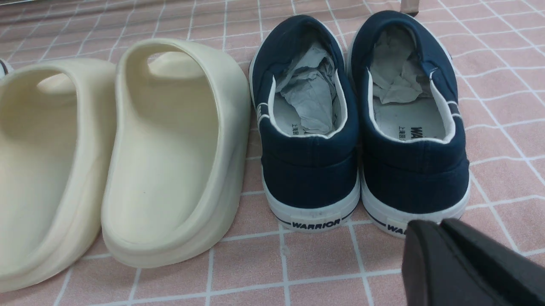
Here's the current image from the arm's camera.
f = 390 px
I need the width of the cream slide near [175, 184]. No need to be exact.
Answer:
10 centimetres.
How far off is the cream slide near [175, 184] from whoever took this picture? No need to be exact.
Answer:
29 centimetres.
